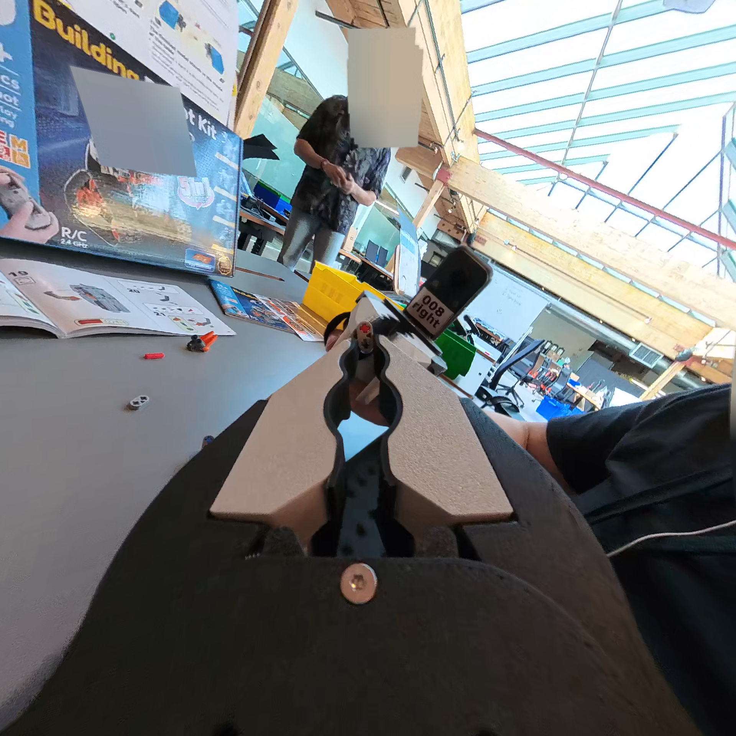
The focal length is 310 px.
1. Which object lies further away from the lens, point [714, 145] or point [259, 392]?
Point [714, 145].
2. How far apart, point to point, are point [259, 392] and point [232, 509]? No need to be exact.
11 inches.
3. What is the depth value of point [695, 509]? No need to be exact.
9 inches.
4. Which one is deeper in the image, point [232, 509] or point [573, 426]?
Point [573, 426].
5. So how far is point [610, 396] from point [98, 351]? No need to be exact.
203 inches.
